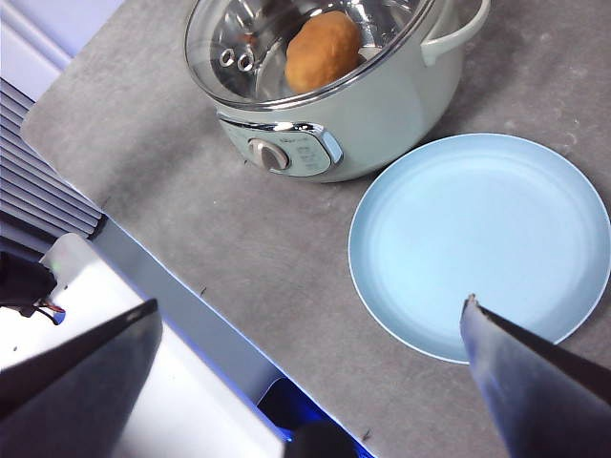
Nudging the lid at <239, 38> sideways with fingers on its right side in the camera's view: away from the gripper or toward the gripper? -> Away from the gripper
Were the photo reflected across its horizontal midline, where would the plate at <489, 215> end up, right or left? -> Right
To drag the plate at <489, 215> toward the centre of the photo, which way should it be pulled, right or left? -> Left
